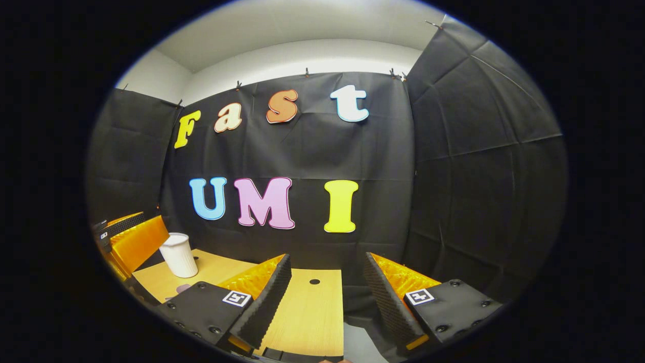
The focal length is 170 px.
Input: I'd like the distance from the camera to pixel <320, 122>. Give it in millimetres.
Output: 942 mm
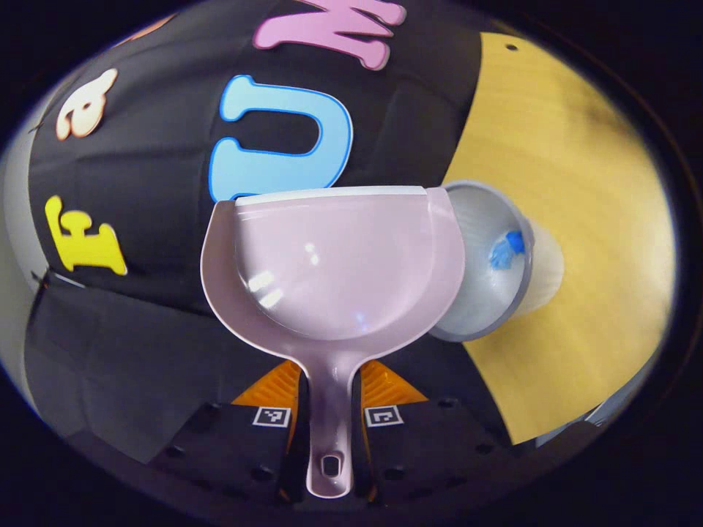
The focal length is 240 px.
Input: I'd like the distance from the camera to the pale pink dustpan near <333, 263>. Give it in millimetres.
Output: 151 mm
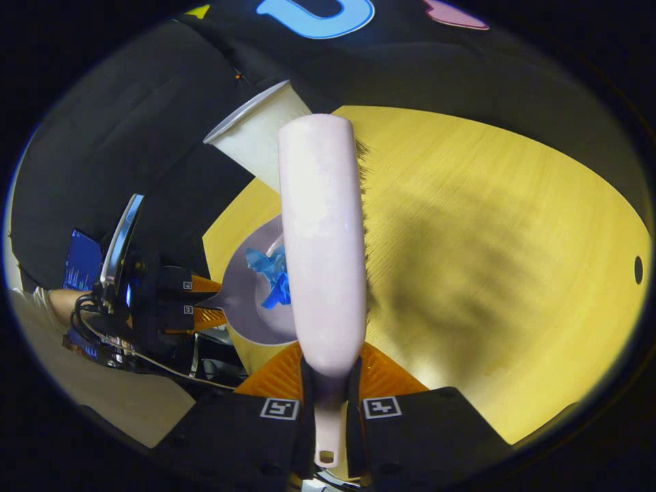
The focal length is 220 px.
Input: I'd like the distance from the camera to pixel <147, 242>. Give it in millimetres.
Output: 924 mm
